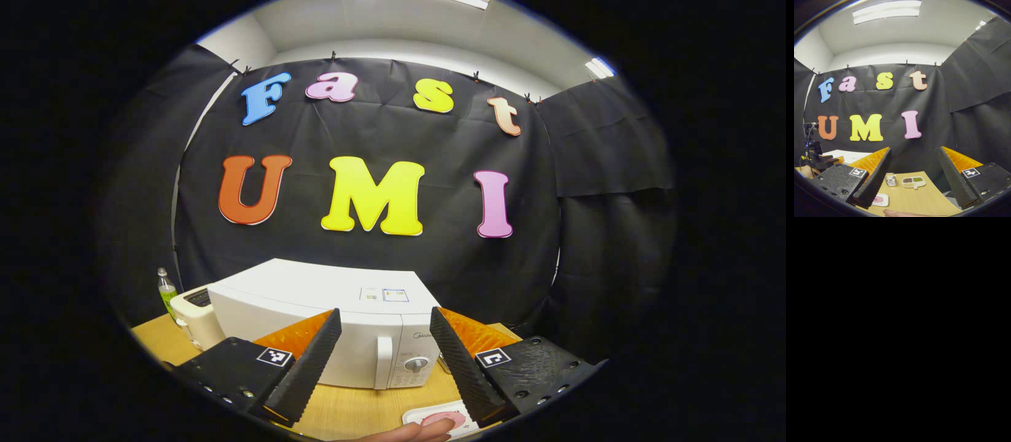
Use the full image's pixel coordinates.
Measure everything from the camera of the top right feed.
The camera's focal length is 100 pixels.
Question: In this image, which is closer: point (910, 88) or the small metal rack at pixel (891, 179)?
Answer: The small metal rack at pixel (891, 179)

Question: Let me know the depth of point (975, 58).
Answer: 53.6 cm

Question: How far away from the viewer does point (940, 76) sit?
Answer: 112.6 cm

Question: the depth at point (929, 118)?
Answer: 97.8 cm

Question: How far are the small metal rack at pixel (891, 179) and point (844, 125) from each other?
Answer: 74.5 cm

Question: Which is nearer to the camera, would you say: point (980, 166) or point (993, 131)?
Answer: Point (980, 166)

Question: How far does point (929, 118) sit from point (980, 166)?
Answer: 94.6 cm

Question: Distance of point (844, 125) from the lens?
Answer: 87.3 cm

